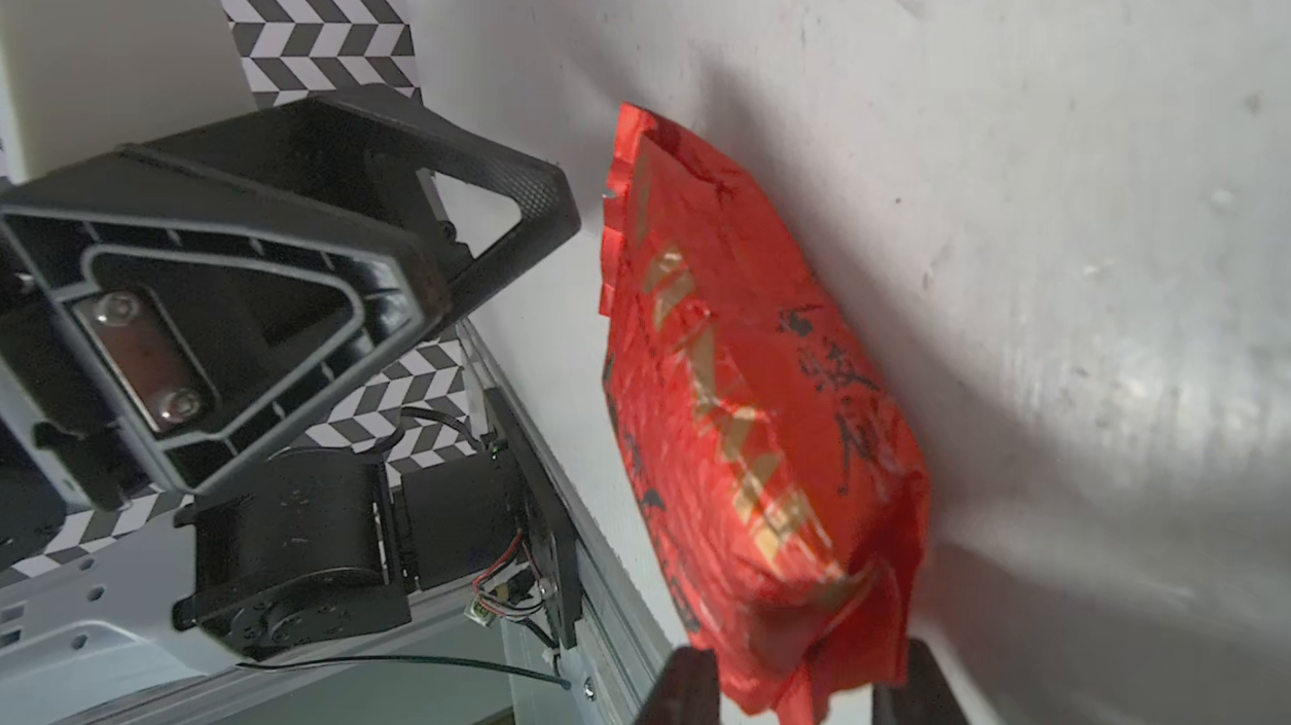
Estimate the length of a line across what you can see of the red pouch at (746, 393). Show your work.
Actual size ≈ 8.4 cm
Edge pixels: (641, 109), (856, 686)
Size in pixels = √((856 − 641)² + (686 − 109)²) = 616 px
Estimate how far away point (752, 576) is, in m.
0.083
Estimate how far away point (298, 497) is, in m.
0.334
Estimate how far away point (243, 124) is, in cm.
16.6
